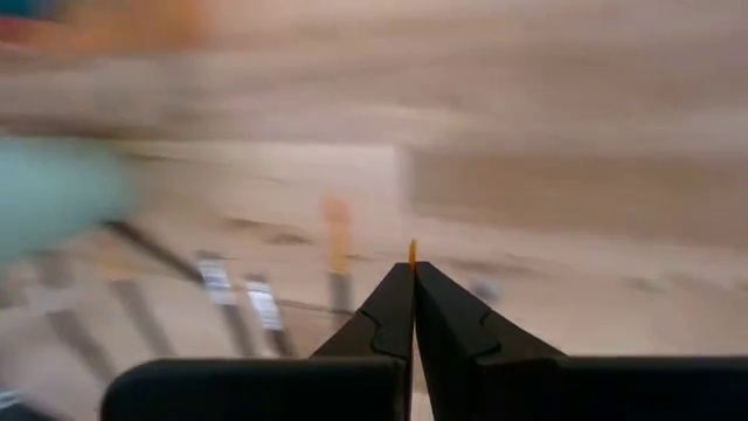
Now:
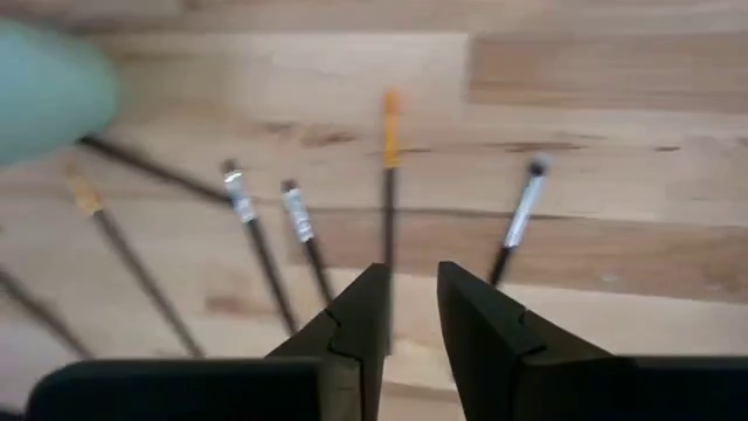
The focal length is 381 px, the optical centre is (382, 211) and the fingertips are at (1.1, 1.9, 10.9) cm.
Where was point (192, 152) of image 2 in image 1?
[183, 240]
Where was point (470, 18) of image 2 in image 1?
[403, 132]
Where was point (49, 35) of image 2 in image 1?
[72, 140]
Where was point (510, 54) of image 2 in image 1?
[444, 169]
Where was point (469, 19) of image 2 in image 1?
[402, 133]
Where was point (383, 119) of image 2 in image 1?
[331, 226]
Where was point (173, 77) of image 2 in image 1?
[165, 176]
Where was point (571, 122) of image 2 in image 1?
[503, 243]
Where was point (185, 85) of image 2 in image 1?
[174, 184]
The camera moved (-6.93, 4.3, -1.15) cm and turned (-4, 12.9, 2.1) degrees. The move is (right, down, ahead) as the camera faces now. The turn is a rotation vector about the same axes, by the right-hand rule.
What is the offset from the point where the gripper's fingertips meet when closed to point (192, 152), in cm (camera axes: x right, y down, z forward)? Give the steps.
Same point in image 1: (183, 240)
Lens distortion: small
Corrected for the turn = (183, 240) rotated by (4, -12.9, -2.1) degrees = (59, 226)
Shift in x = 59 - 192 = -133 px
Pixels from centre = 59 - 382 = -323 px
Depth = (focal length × move right - pixels from centre × move ahead) / shift = (381 × (-6.93) - (-323) × (-1.15)) / (-133) = (-2640.33 - 371.45) / (-133) = -3011.78 / (-133) = 22.6 cm
Right of the camera = (x - centre x) × depth / focal length = (192 - 382) × 22.6 / 381 = -11.3 cm
Down from the camera = (y - centre y) × depth / focal length = (152 - 211) × 22.6 / 381 = -3.5 cm
From the fingertips = (right, down, depth) - fingertips = (-11.3, -3.5, 22.6) - (1.1, 1.9, 10.9) = (-12.4, -5.4, 11.7) cm
Between the fingers? no
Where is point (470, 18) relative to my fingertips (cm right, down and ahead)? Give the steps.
Same point in image 1: (403, 132)
Lens distortion: small
Corrected for the turn = (403, 132) rotated by (4, -12.9, -2.1) degrees = (313, 103)
Shift in x = 313 - 470 = -157 px
Pixels from centre = 313 - 382 = -69 px
Depth = (focal length × move right - pixels from centre × move ahead) / shift = (381 × (-6.93) - (-69) × (-1.15)) / (-157) = (-2640.33 - 79.35) / (-157) = -2719.68 / (-157) = 17.3 cm
Right of the camera = (x - centre x) × depth / focal length = (470 - 382) × 17.3 / 381 = 4.0 cm
Down from the camera = (y - centre y) × depth / focal length = (18 - 211) × 17.3 / 381 = -8.8 cm
From the fingertips = (right, down, depth) - fingertips = (4.0, -8.8, 17.3) - (1.1, 1.9, 10.9) = (2.9, -10.7, 6.4) cm
Between the fingers? no
